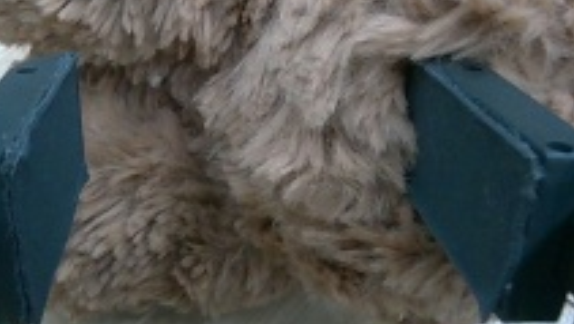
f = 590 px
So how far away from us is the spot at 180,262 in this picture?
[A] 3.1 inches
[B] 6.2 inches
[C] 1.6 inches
B
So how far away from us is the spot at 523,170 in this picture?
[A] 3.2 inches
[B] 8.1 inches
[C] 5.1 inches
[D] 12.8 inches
A
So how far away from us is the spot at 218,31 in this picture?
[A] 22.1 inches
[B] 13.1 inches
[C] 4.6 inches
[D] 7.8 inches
C
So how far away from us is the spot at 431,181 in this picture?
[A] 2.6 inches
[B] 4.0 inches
B
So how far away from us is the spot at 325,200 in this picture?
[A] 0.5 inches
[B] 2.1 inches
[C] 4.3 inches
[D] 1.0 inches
C
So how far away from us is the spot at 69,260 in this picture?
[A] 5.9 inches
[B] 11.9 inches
A
